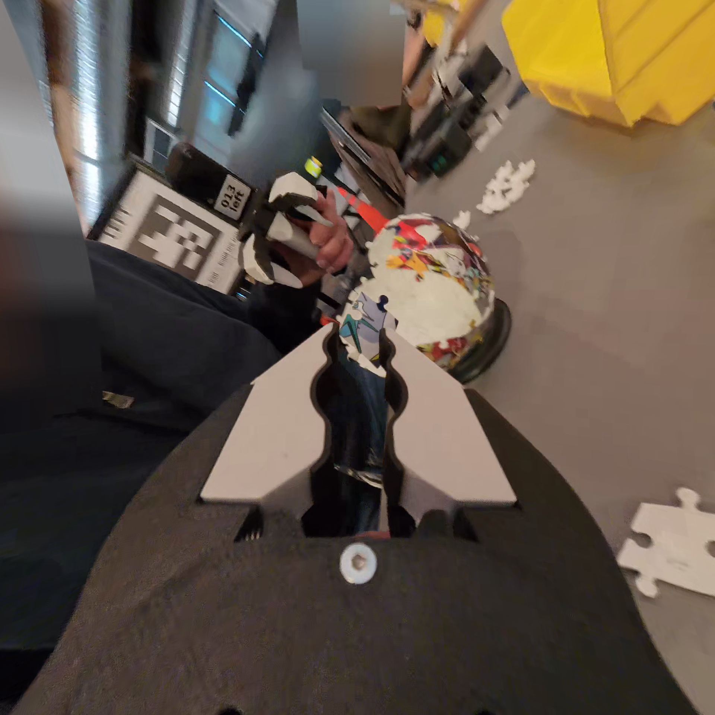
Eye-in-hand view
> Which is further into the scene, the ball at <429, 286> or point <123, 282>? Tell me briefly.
Point <123, 282>.
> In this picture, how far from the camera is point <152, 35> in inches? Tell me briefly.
Around 133.2 inches.
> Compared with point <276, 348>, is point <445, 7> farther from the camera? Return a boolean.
true
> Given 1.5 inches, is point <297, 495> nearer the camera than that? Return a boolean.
false
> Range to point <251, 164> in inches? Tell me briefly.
The camera is 135.0 inches from point <251, 164>.
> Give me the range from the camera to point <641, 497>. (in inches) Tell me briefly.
It's 5.0 inches away.
